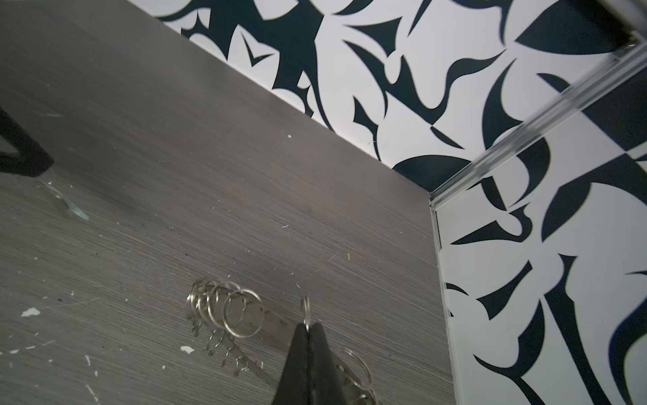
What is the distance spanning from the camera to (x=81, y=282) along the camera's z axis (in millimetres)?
228

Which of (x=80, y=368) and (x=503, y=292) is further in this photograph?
(x=503, y=292)

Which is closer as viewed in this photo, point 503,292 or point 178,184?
point 178,184

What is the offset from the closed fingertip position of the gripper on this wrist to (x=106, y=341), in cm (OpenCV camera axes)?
(-19.1, 7.1, 12.0)

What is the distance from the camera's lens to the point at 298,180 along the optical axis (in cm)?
43.3

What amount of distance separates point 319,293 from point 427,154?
0.462 m

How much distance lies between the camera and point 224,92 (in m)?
0.475

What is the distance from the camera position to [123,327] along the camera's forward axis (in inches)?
8.82

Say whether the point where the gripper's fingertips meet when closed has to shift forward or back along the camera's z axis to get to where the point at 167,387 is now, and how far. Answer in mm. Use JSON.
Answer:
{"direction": "forward", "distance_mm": 122}

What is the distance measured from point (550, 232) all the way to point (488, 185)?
0.179 meters

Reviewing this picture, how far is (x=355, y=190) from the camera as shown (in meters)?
0.492

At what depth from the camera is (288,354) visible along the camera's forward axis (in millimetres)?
72

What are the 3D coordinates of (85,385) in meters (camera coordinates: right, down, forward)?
(-0.193, 0.147, 0.195)

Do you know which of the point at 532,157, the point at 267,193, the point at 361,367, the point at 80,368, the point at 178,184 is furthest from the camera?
the point at 532,157

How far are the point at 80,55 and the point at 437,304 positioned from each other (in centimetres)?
73.7

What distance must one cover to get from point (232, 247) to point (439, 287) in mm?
399

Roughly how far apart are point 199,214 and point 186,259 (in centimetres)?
6.3

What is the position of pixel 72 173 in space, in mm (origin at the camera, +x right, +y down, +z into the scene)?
(-289, -36, 276)

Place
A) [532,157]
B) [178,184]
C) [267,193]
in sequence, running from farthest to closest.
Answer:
1. [532,157]
2. [267,193]
3. [178,184]

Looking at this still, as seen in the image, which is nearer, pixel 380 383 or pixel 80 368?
pixel 80 368

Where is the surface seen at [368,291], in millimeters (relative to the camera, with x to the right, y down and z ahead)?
(96, 133, 369)

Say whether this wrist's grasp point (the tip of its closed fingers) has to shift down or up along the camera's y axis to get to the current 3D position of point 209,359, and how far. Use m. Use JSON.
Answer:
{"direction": "down", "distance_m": 0.103}

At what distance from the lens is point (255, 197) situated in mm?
372

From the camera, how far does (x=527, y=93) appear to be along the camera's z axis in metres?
0.455

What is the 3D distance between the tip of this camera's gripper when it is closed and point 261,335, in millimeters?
210

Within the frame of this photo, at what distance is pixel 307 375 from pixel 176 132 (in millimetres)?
407

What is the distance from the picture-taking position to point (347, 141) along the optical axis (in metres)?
0.579
